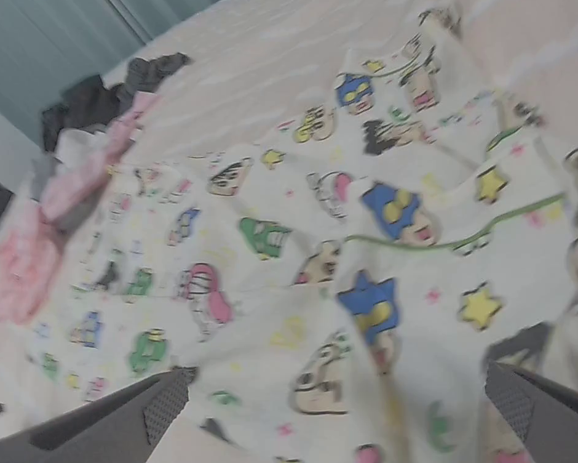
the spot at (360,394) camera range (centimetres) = 15
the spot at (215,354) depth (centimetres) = 21
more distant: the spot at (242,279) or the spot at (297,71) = spot at (297,71)
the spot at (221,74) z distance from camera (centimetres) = 52
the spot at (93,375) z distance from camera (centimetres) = 28
